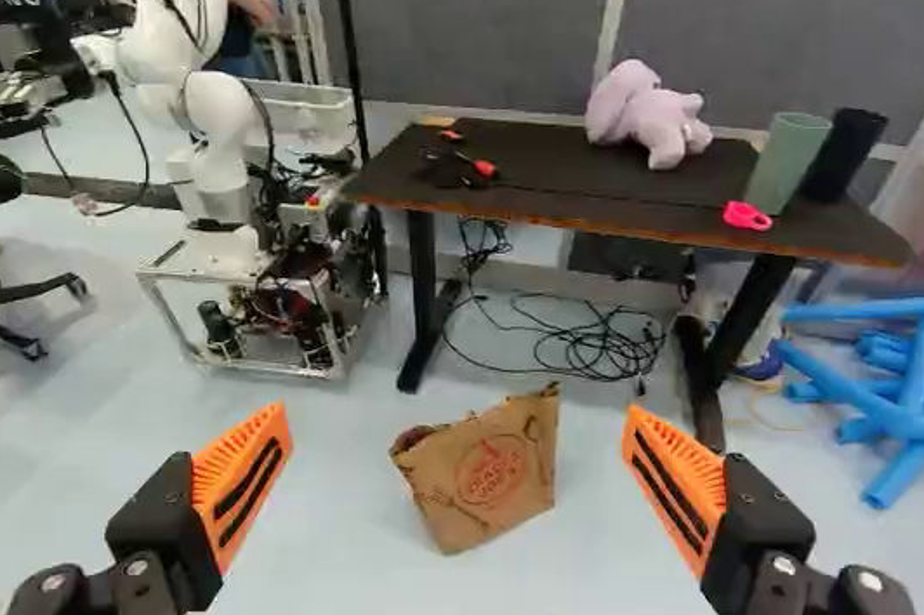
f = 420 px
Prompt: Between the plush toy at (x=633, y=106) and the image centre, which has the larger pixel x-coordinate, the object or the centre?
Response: the object

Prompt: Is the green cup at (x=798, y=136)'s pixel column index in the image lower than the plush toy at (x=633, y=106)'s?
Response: no

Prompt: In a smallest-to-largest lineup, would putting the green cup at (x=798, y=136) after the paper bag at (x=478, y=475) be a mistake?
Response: yes

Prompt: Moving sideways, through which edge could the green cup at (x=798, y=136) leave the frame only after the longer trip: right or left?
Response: left

